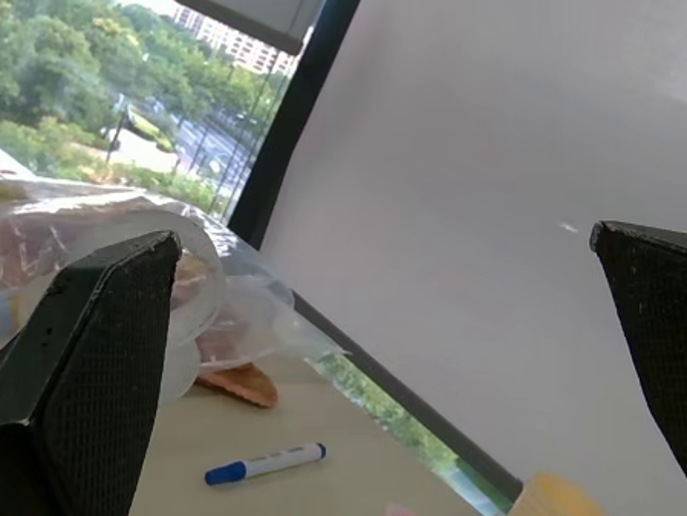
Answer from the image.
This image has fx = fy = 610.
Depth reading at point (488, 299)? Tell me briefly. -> Somewhere near 705mm.
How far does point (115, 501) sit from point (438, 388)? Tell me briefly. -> Approximately 683mm.
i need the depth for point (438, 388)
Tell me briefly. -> About 731mm.
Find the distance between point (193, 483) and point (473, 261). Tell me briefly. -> 418mm
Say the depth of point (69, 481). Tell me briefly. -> Point (69, 481) sits about 64mm away.
